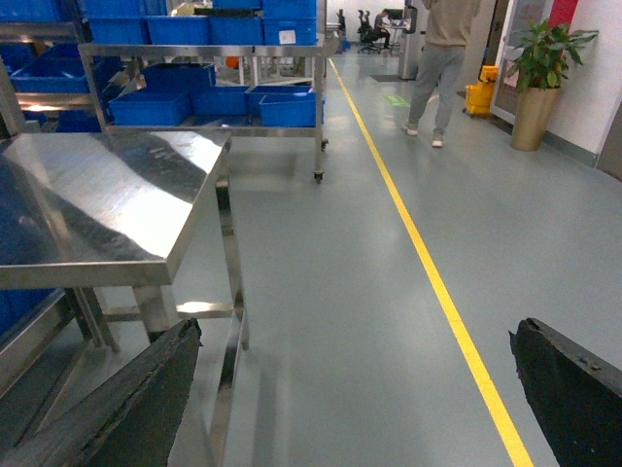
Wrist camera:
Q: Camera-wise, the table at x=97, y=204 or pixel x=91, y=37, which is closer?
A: The table at x=97, y=204.
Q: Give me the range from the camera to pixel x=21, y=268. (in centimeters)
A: 50.4 cm.
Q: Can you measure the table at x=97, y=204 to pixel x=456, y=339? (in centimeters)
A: 130.5 cm.
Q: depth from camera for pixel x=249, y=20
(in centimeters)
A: 244.6 cm.
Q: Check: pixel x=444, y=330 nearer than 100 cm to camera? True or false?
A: False.
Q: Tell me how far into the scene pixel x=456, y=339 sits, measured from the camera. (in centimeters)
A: 149.4 cm.
